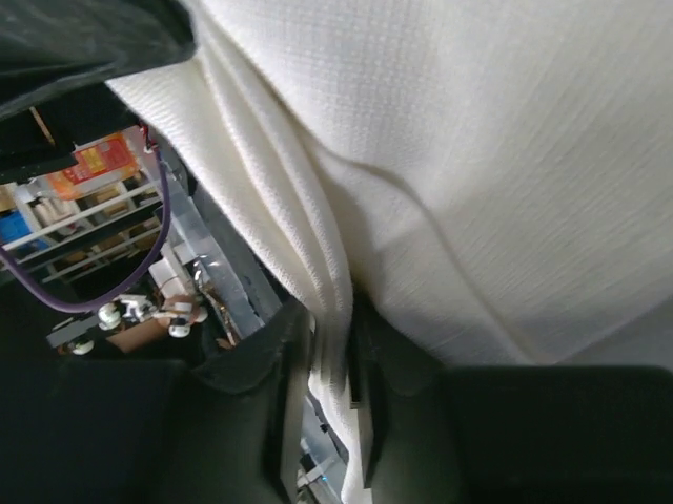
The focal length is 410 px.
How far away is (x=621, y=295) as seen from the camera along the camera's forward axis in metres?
0.05

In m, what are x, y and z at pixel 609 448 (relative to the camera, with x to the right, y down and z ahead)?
(0.020, 0.015, 0.030)

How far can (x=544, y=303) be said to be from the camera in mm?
68

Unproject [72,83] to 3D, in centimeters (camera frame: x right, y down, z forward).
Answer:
(-5.4, -3.4, 8.3)

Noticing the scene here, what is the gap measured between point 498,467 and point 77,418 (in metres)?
0.03

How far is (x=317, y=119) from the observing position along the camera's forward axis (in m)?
0.09

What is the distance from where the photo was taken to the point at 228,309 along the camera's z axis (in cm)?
66.4

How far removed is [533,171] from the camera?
5.9cm

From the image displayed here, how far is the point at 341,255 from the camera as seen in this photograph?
0.342 ft

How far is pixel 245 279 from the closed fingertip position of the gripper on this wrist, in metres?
0.23

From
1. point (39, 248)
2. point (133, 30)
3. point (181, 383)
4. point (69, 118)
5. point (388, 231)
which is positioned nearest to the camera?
point (181, 383)

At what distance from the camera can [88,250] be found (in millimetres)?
2829

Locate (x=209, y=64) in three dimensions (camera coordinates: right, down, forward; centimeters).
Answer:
(-2.6, -3.8, 8.3)

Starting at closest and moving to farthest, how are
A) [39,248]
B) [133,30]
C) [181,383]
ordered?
[181,383] < [133,30] < [39,248]

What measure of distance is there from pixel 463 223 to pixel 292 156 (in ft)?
0.13

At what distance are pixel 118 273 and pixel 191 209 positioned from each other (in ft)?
9.51

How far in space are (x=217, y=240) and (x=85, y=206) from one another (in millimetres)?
2696

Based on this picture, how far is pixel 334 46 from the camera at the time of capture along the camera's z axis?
7.4 centimetres

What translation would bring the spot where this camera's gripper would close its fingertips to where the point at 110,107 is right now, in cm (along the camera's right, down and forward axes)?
(-17.5, -13.1, 16.9)

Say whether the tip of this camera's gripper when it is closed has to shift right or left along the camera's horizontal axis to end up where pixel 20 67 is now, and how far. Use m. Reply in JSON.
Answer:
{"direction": "left", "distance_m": 0.060}

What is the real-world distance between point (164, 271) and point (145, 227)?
2.27 metres

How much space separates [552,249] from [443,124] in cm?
2.7

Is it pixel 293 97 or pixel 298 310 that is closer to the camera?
pixel 293 97

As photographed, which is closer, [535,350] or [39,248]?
[535,350]

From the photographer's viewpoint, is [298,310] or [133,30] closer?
[133,30]

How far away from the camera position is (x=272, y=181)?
0.308ft

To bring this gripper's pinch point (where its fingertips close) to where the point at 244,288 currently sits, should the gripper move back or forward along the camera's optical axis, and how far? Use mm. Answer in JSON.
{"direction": "forward", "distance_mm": 238}
